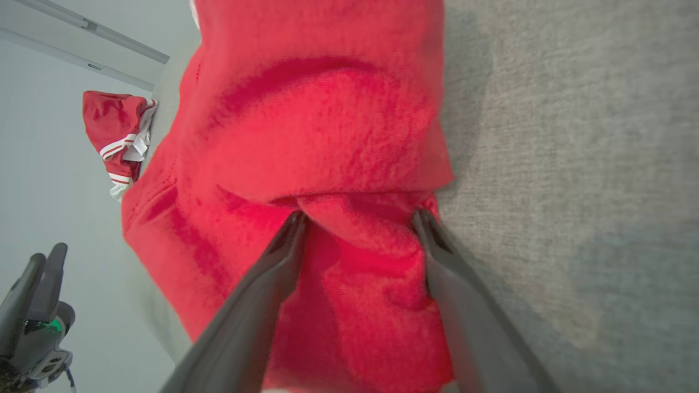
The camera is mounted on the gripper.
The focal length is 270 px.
Identify whichever of the point at (541, 167) and the point at (68, 130) lies farther from the camera. Tell me briefly.
I think the point at (68, 130).
So how far away from us is the point at (65, 33) in this picture? Tell me briefly.
Close to 64.6 centimeters.
Not the pixel distance, the real one: how far is the point at (510, 265) from the point at (65, 33)? Tell me briefly.
Roughly 105.9 centimeters in a straight line.
Determine the distance from the point at (123, 77) to the point at (458, 64). Tell me briefly.
I get 97.1 centimeters.
